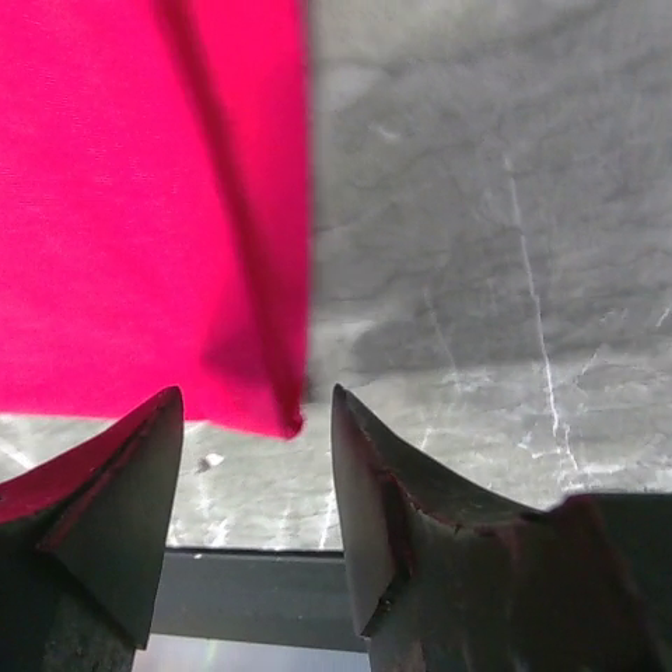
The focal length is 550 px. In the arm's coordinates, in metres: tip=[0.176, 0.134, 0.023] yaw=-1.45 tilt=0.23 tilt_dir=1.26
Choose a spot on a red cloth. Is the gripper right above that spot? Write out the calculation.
Red cloth: at (62, 185)
Spot straight below the gripper: (264, 371)
Gap right in the picture: about -0.046 m
Gap up in the picture: about 0.055 m
Picture right, in the arm's axes = (cos(yaw), sin(yaw)) = (cos(-1.45), sin(-1.45)) = (0.121, -0.993)
Picture up, in the arm's axes = (-sin(yaw), cos(yaw)) = (0.993, 0.121)
Move = gap right * picture right + gap up * picture up = -0.046 * (0.121, -0.993) + 0.055 * (0.993, 0.121) = (0.049, 0.052) m
New position = tip + move = (0.176, 0.134) + (0.049, 0.052) = (0.225, 0.186) m
Length of the move = sqrt(0.049^2 + 0.052^2) = 0.071 m
Lined up (within 0.02 m)? 0.071 >= 0.02, so no
